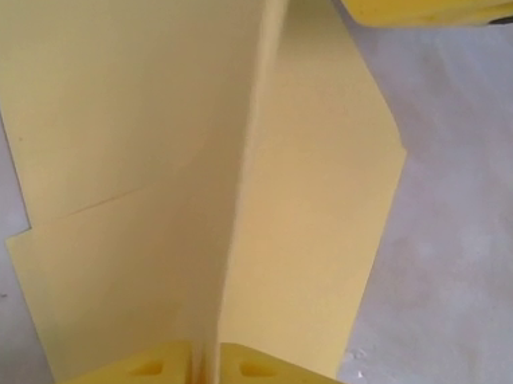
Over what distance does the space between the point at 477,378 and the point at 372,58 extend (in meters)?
0.09

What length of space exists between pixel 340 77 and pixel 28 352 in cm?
10.3

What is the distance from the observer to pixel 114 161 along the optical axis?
0.366 feet

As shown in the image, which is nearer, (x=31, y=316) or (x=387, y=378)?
(x=31, y=316)

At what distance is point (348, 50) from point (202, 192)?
64 mm

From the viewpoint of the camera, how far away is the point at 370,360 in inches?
4.78

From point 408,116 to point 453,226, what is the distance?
3.2 centimetres

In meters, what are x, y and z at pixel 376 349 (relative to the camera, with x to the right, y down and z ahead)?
(0.027, 0.035, 0.123)

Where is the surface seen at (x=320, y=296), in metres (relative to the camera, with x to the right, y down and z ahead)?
(0.014, 0.023, 0.121)

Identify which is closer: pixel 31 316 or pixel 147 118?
pixel 31 316

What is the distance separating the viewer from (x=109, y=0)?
0.407ft

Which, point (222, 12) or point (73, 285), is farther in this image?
point (222, 12)

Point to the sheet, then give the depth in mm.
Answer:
(128, 90), 118 mm

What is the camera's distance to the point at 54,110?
4.32 inches

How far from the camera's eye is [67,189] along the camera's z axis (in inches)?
4.15

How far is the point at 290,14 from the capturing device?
0.481 ft

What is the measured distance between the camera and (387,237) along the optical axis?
0.13 m

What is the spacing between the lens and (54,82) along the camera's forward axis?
11.2 cm
